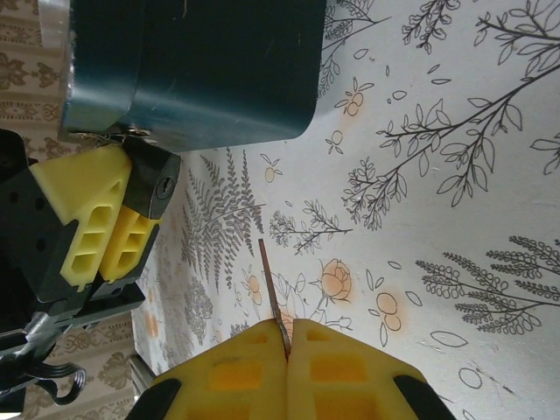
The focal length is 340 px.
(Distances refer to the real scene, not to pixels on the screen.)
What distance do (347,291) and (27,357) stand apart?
0.165m

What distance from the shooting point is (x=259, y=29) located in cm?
10.6

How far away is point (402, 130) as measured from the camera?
4.26 inches

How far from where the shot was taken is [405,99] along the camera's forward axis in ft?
0.348

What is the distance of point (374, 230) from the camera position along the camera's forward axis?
0.397ft

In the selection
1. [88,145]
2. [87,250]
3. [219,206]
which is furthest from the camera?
[219,206]

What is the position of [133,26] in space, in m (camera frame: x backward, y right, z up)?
(-0.085, -0.037, 0.046)

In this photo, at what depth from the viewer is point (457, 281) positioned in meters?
0.097

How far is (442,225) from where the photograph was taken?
100mm

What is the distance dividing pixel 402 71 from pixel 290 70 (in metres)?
0.036

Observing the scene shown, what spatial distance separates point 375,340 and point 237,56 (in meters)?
0.108

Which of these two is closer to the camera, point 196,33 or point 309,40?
point 196,33

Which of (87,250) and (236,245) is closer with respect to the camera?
(87,250)

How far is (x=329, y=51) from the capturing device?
13.2 cm

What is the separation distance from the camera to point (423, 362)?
0.109m

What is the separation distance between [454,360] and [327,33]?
12.2 cm

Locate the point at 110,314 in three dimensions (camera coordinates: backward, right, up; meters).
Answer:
(-0.191, -0.097, -0.059)

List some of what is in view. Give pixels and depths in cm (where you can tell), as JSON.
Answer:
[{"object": "key", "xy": [272, 296]}, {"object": "padlock", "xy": [160, 191], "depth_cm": 15.6}, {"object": "blue painted tin", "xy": [201, 61], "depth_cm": 9.7}]
